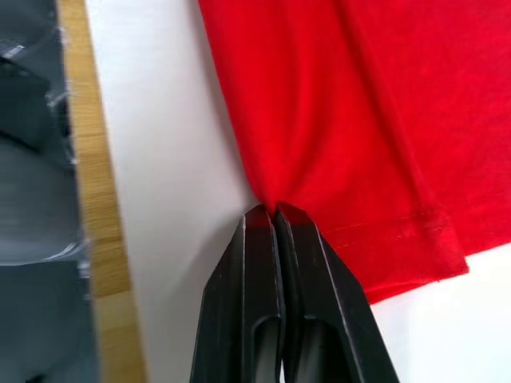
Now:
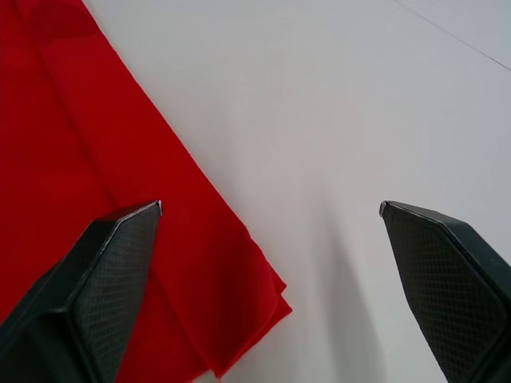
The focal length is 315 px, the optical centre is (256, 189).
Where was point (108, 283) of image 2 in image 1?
on the gripper
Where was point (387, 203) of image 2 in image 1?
on the gripper
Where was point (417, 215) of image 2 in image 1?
on the gripper
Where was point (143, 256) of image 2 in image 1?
on the gripper
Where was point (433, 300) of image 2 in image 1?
on the gripper
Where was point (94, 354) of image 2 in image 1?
on the gripper
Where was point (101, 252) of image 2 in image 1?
on the gripper
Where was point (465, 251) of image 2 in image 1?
on the gripper
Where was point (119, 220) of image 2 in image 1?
on the gripper
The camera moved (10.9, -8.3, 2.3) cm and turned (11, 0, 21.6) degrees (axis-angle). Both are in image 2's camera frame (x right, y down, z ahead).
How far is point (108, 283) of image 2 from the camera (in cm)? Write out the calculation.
Same point in image 1: it moves with the camera, so can't triangulate
Depth ≈ 6.5 cm
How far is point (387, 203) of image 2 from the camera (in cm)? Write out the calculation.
Same point in image 1: it moves with the camera, so can't triangulate
Depth ≈ 10.8 cm
